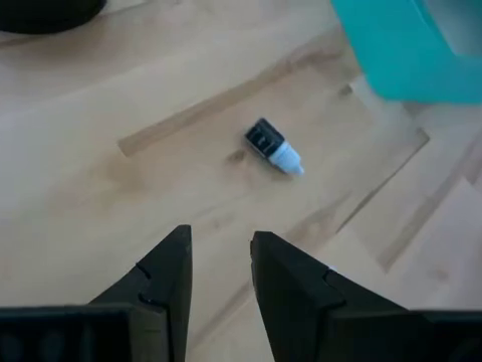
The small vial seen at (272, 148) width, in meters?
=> It measures about 0.018 meters.
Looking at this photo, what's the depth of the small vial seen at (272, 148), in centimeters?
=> I'd estimate 22.4 centimeters.
